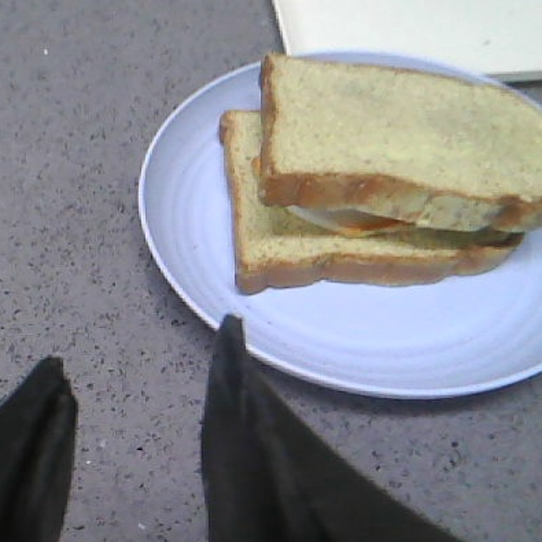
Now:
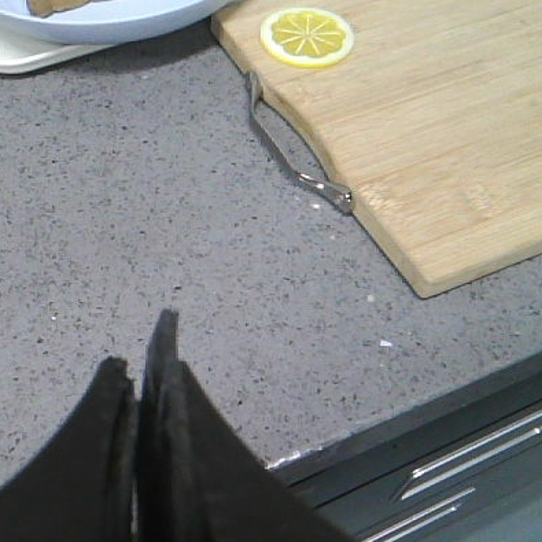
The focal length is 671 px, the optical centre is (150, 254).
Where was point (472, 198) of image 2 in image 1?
out of view
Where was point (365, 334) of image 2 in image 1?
out of view
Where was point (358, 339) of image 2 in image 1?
out of view
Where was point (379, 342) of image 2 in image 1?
out of view
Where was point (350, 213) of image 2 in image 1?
out of view
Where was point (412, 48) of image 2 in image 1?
out of view
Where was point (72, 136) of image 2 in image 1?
hidden
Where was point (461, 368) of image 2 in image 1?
out of view
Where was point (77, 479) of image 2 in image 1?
on the gripper
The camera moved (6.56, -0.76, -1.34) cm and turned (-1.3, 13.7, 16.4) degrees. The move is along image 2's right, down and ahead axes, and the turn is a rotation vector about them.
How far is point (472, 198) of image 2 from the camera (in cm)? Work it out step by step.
In image 1: out of view, so can't triangulate
Estimated depth ~ 34.6 cm
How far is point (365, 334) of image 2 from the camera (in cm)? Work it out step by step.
In image 1: out of view, so can't triangulate
Estimated depth ~ 32.0 cm
